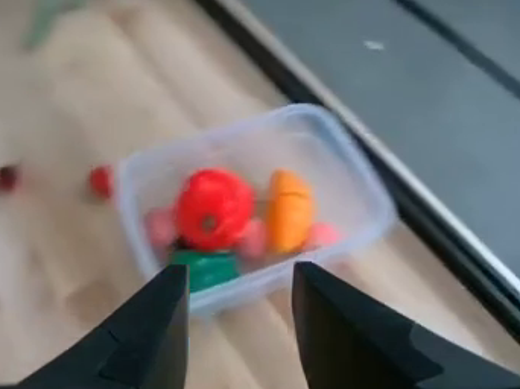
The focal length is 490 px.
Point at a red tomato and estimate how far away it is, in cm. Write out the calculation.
Location: (215, 202)
Endpoints: (196, 248), (230, 173)
Size in the image = sqrt((230 - 196)^2 + (248 - 173)^2) = 82 px
Physical size ≈ 6.0 cm
Depth = focal length * physical size / size in the image = 490 * 6.0 / 82 = 35.9 cm
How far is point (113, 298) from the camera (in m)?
0.389
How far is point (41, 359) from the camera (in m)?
0.362
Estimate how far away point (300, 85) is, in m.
0.496
